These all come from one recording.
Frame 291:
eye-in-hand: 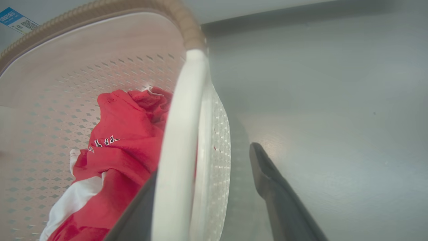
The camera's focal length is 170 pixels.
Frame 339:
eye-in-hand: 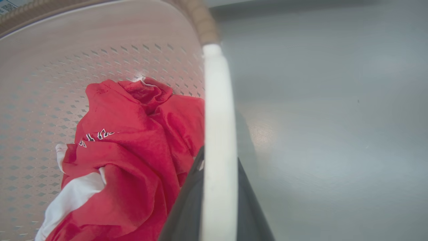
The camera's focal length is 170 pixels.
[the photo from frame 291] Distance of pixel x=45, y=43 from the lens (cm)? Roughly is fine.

The camera is 15 cm from pixel x=45, y=43.

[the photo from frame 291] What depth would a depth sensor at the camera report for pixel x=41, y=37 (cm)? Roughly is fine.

15 cm from the camera.

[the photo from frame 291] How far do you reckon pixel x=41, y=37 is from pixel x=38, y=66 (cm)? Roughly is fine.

About 4 cm apart.

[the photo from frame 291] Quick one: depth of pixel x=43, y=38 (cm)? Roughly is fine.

15 cm or so.

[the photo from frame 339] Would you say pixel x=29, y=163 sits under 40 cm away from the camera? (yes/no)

yes

